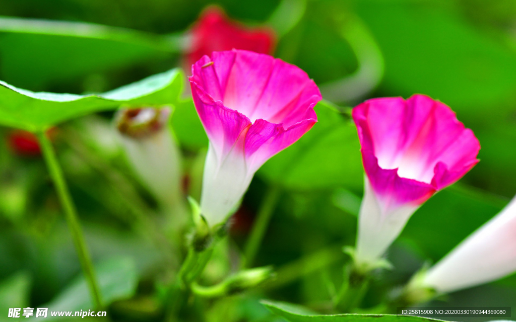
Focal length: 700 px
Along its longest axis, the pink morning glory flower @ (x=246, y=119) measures 0.056 meters.
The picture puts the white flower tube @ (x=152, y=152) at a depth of 0.283 meters.
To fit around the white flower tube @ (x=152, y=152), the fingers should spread 0.020 meters.
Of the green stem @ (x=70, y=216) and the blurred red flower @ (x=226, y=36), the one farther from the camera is the blurred red flower.
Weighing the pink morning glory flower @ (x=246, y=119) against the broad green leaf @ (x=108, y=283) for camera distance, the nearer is the pink morning glory flower.
